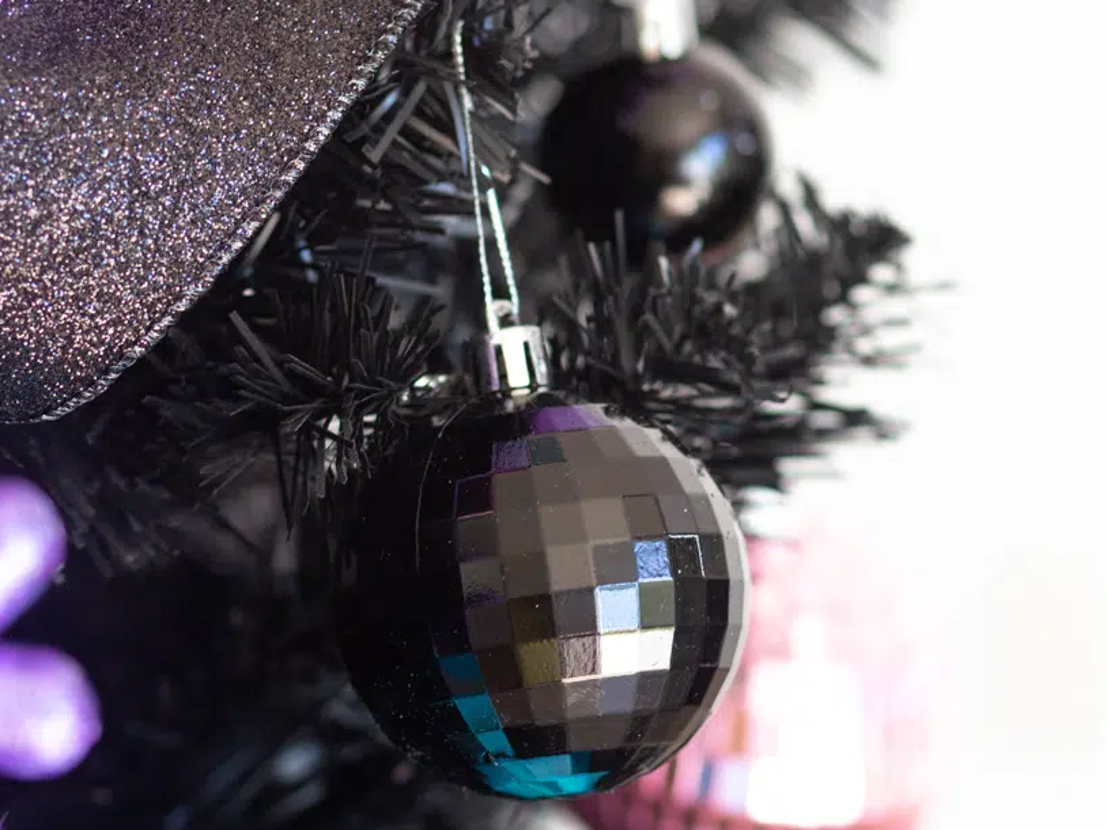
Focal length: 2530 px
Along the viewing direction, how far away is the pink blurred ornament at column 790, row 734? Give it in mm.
~477 mm.

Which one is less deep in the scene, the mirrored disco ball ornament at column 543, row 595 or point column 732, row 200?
The mirrored disco ball ornament at column 543, row 595.

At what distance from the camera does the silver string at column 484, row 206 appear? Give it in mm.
~369 mm.

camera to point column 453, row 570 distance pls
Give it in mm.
~333 mm.

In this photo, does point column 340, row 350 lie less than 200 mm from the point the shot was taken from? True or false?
False.

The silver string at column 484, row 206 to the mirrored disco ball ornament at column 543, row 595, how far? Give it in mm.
~70 mm.

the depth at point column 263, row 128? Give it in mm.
~333 mm.

